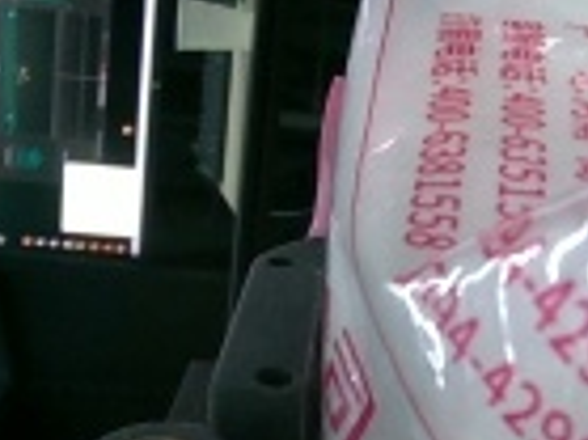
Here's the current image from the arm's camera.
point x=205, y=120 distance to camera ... 1.8m
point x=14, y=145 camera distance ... 2.0m
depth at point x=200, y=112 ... 1.9m
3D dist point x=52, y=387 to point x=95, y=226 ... 0.4m
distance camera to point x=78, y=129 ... 1.9m
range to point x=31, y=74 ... 1.9m
